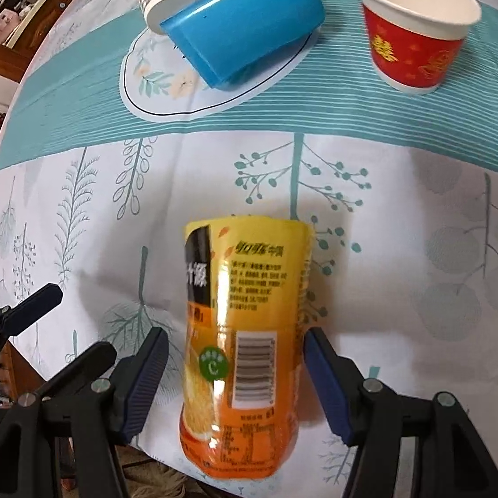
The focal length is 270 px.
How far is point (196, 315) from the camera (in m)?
0.108
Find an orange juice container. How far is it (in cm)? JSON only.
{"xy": [245, 265], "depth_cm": 9.8}
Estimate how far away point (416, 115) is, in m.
0.122
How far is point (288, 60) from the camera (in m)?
0.152
